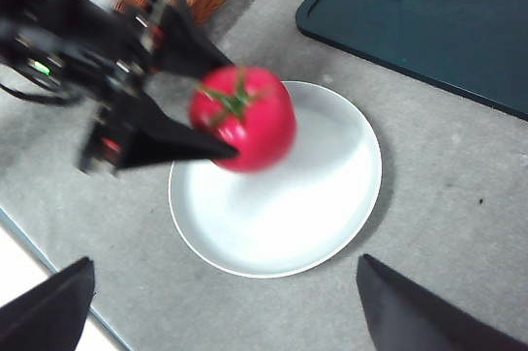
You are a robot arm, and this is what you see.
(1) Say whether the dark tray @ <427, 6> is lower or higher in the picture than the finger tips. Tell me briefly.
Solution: The dark tray @ <427, 6> is higher in the picture.
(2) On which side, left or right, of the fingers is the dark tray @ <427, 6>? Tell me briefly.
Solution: Going by the photo, right.
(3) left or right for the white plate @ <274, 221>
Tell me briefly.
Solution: Should be right.
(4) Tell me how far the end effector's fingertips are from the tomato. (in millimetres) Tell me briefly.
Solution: That's about 172 mm.
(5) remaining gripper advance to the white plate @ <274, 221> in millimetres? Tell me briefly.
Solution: About 218 mm.
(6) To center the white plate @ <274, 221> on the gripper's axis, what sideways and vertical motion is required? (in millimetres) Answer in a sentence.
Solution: Move the gripper 40 mm to the right and 104 mm down.
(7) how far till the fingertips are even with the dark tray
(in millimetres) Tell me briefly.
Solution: Roughly 330 mm.
